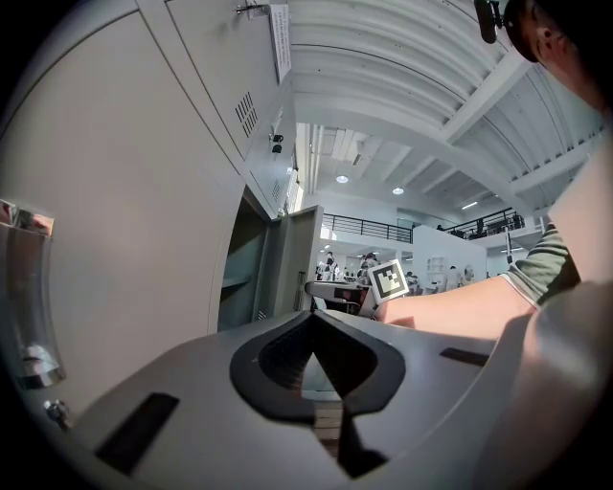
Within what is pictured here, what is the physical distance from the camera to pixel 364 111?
3.486 feet

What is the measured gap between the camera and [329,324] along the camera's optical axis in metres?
0.083

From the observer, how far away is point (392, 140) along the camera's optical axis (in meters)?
1.267

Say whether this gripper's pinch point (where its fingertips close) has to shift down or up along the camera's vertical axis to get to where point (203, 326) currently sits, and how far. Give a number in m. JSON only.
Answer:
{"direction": "down", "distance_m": 0.090}

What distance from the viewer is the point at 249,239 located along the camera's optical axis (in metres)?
0.520

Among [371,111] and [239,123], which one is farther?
[371,111]

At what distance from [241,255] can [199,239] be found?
369 millimetres

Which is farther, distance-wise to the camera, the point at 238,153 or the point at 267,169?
the point at 267,169

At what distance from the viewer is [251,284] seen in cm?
50.1

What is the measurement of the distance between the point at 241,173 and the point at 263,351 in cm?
27.8

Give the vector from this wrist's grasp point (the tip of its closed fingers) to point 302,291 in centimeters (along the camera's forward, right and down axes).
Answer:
(19.0, -2.6, 5.8)

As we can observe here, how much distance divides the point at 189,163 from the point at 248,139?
15.4 cm

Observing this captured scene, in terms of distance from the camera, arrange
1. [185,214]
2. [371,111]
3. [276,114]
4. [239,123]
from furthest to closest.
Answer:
[371,111]
[276,114]
[239,123]
[185,214]

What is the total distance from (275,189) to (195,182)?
35.6 cm

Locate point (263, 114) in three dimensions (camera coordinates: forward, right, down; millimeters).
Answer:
(259, -106, -284)

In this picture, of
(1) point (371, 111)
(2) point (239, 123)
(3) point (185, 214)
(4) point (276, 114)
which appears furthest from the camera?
(1) point (371, 111)

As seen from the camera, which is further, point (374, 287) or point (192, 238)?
point (374, 287)

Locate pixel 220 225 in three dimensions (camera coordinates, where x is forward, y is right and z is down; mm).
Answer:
(212, -145, -23)

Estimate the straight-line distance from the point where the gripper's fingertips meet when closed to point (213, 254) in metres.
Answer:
0.187

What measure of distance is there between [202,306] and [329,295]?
22.0cm

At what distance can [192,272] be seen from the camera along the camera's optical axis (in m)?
0.161

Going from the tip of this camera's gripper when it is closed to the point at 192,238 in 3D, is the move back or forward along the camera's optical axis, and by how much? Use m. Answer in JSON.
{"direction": "forward", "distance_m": 0.046}

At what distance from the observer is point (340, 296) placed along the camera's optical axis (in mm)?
259

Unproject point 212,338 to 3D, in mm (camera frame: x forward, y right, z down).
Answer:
(59, -52, 52)

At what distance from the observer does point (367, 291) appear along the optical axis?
244 millimetres

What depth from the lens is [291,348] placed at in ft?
0.250

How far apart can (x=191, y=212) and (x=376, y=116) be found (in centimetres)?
168.0
